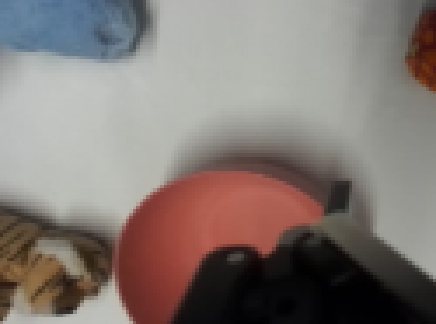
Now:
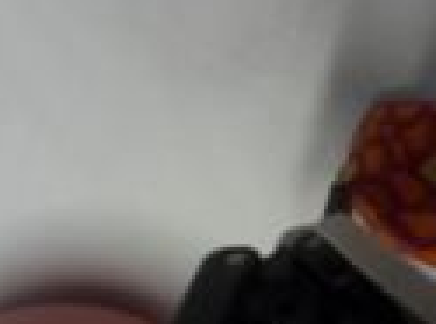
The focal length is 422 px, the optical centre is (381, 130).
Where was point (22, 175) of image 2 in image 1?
[211, 85]
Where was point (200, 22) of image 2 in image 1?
out of view
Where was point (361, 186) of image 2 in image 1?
[422, 53]
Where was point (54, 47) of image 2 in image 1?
[229, 2]
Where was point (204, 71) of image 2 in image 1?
[316, 7]
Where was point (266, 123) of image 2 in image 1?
[355, 35]
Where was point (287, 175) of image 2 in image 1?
[370, 68]
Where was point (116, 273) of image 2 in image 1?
[268, 145]
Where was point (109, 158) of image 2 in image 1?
[262, 68]
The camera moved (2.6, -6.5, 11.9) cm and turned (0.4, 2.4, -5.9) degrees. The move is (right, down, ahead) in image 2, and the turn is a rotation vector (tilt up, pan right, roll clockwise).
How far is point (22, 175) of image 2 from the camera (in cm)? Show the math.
Match in image 1: (211, 85)
Lens distortion: small
With the camera's turn undone = (211, 85) rotated by (-0.4, -2.4, 5.9) degrees = (196, 69)
Parallax in x = 196 - 22 = 174 px
Pixels from centre = 196 - 381 = -185 px
Depth = (focal length × move right - pixels from centre × move ahead) / parallax = (422 × 2.6 - (-185) × 11.9) / 174 = (1097.2 - (-2201.5)) / 174 = 3298.7 / 174 = 19.0 cm
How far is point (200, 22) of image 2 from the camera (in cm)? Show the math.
Match in image 1: out of view, so can't triangulate
Depth ≈ 17.3 cm
